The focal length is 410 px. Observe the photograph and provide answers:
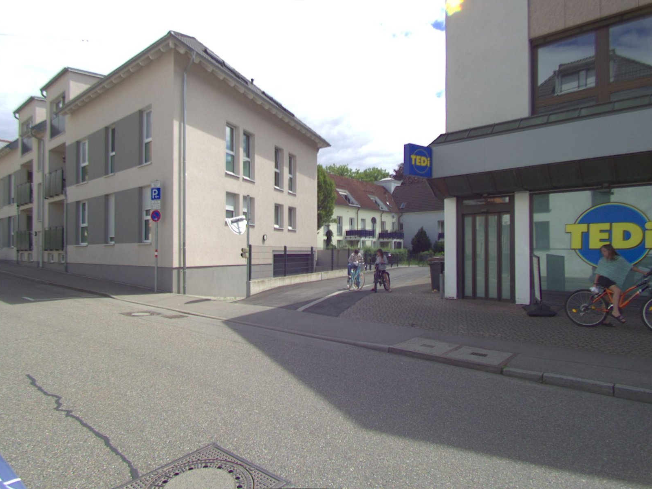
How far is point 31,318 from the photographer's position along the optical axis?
8.55 metres

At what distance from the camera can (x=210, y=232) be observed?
15531 mm

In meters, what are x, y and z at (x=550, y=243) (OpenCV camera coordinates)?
(4.89, -0.02, 9.21)

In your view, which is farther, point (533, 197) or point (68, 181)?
point (68, 181)

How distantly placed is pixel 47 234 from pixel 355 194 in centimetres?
3773

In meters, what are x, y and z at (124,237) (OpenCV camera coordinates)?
(-8.07, -0.26, 15.85)

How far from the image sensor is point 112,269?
16.7 meters

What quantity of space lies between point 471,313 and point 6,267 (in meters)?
27.7

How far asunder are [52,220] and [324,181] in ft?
73.0

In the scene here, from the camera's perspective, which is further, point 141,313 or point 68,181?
point 68,181

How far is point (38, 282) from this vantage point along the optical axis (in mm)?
17132

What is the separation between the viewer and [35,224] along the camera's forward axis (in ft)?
76.9

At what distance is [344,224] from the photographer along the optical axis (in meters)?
49.0

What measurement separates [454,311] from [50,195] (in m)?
21.9

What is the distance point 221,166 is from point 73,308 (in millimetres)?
8020

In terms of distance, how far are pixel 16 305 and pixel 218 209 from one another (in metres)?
7.48

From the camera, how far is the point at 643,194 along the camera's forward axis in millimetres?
8239

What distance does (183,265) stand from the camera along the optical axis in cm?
1387

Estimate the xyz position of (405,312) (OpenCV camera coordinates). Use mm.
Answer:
(1752, 1465, 9154)

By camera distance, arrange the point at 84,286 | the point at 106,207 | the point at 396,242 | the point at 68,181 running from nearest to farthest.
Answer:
the point at 84,286 < the point at 106,207 < the point at 68,181 < the point at 396,242

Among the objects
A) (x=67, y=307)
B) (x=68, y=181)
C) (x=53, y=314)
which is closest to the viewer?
(x=53, y=314)

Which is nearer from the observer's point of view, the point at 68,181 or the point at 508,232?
the point at 508,232

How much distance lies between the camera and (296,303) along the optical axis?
424 inches
